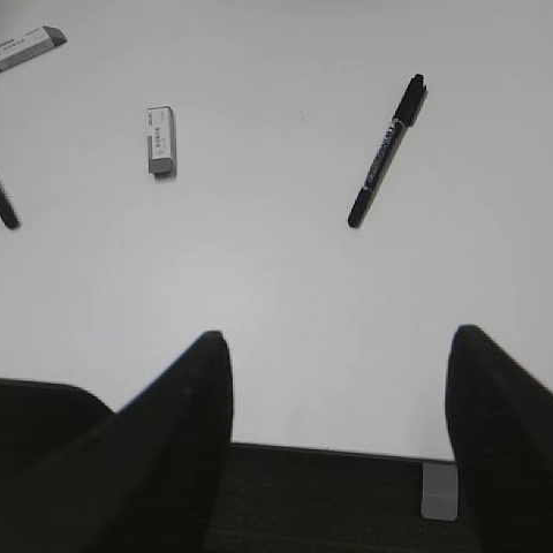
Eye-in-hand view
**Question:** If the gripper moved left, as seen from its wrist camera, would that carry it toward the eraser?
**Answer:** yes

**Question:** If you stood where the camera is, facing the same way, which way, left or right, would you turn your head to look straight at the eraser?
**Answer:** left

